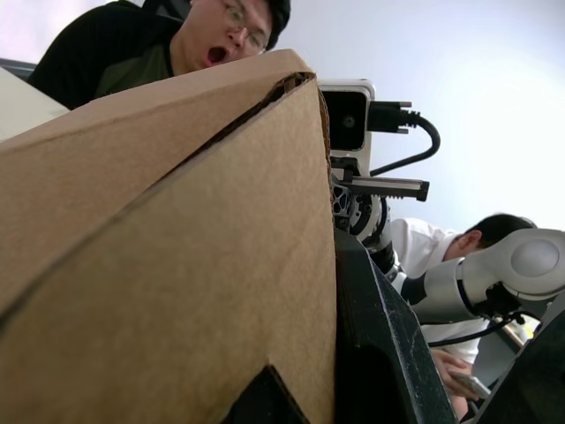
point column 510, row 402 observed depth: 10.4 inches
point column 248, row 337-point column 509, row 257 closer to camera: Point column 248, row 337
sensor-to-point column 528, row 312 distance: 11.2 inches
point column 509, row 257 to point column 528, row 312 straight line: 1.9 inches
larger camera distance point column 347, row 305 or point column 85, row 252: Point column 347, row 305
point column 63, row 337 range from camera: 1.5 inches
